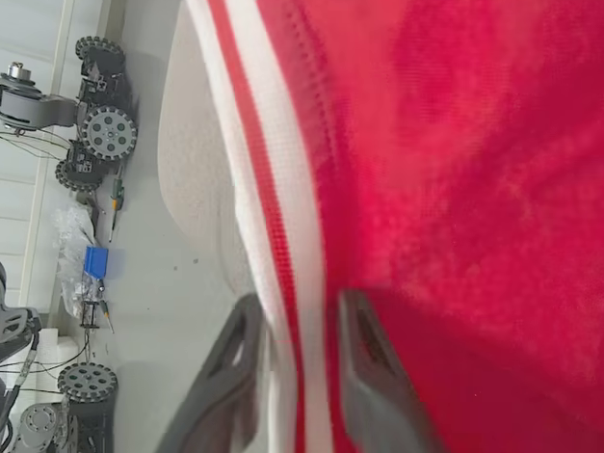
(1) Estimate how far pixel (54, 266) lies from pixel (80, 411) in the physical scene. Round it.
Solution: 0.9 m.
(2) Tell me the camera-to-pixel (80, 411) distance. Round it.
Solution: 1.6 m.
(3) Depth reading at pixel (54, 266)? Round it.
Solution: 2.2 m.
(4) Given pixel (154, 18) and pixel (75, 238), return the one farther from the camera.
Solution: Pixel (75, 238).
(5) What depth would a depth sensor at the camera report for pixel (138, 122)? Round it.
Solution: 1.8 m.
